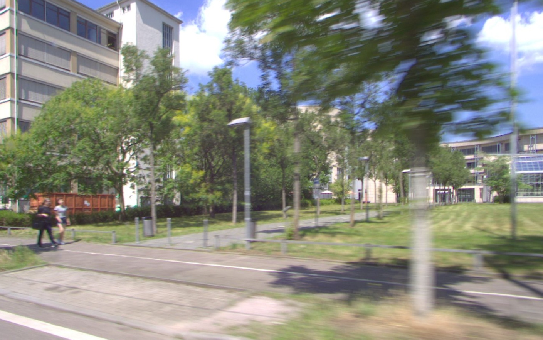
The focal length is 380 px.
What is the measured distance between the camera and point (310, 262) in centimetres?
901

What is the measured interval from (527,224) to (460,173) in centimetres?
3715

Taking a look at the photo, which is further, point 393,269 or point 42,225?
point 42,225

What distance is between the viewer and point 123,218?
23.3m

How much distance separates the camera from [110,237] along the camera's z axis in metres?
13.8

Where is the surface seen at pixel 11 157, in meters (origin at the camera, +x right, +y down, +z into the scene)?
(-13.40, -0.65, 18.69)

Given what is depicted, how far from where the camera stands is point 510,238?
1302cm

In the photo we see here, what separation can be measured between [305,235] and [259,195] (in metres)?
19.8

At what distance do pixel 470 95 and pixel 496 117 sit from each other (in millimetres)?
494

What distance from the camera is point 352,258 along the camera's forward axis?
8941 mm

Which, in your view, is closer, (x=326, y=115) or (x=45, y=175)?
(x=326, y=115)

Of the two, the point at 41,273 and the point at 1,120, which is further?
the point at 1,120

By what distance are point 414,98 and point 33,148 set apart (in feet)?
64.6

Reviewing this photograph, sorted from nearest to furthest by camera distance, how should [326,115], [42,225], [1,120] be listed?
[326,115] < [42,225] < [1,120]

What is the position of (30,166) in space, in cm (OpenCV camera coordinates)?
(-1297, -19, 1954)

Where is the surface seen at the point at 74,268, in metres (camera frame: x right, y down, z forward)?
(-4.66, 2.21, 8.49)

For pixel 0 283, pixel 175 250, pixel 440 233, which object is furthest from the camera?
pixel 440 233

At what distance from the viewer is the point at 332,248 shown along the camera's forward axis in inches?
400

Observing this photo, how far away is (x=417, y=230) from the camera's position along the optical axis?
419 centimetres

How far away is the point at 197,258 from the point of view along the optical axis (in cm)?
951

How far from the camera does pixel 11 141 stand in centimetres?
1909

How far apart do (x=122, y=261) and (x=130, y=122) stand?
8246mm

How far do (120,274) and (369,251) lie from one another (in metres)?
5.53
